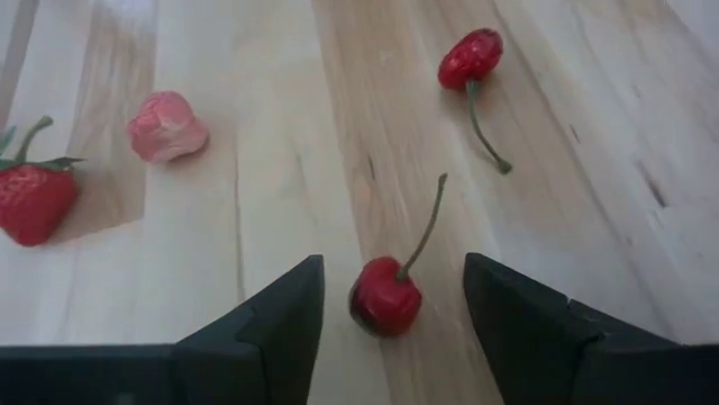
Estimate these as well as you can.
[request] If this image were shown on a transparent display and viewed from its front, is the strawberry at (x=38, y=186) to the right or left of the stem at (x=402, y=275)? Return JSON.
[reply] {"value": "left"}
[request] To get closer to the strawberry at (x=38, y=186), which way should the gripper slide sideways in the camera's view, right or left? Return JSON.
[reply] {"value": "left"}
